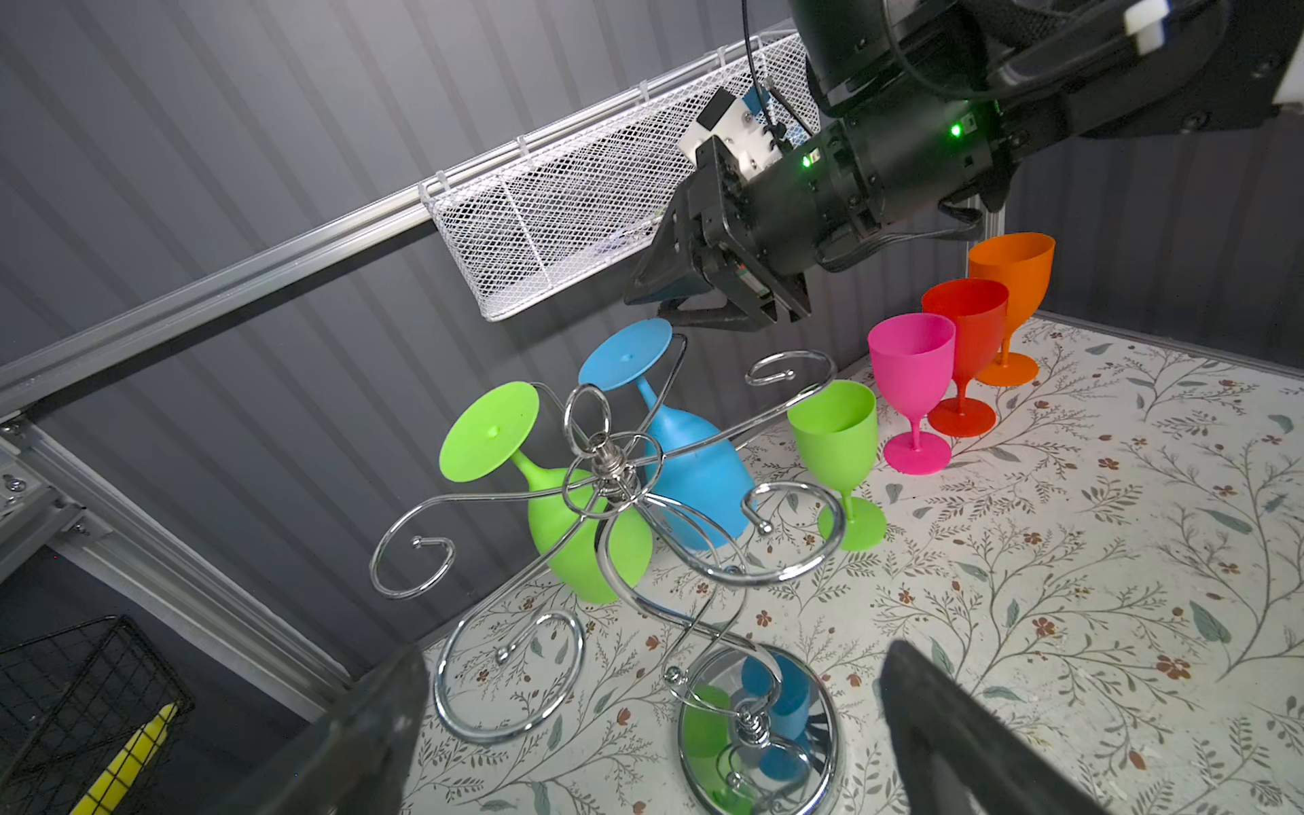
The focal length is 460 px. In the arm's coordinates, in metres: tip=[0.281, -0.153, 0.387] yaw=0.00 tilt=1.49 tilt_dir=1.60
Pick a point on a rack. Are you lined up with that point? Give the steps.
Rack: at (606, 462)
Spot straight below the gripper: below the image
Error right in the image ~ -0.039 m
Error up in the image ~ 0.135 m
Image right, in the arm's axes = (cos(yaw), sin(yaw)) = (cos(0.00), sin(0.00)) = (1.000, 0.000)
Image up, in the arm's axes = (-sin(yaw), cos(yaw)) = (0.000, 1.000)
Move = error right * image right + error up * image up = -0.039 * (1.000, 0.000) + 0.135 * (0.000, 1.000) = (-0.039, 0.135) m
New position = tip + move = (0.281, -0.153) + (-0.039, 0.135) = (0.242, -0.018) m
Length of the move = sqrt((-0.039)**2 + 0.135**2) = 0.141 m
Lined up (within 0.02 m)? 0.141 >= 0.02, so no
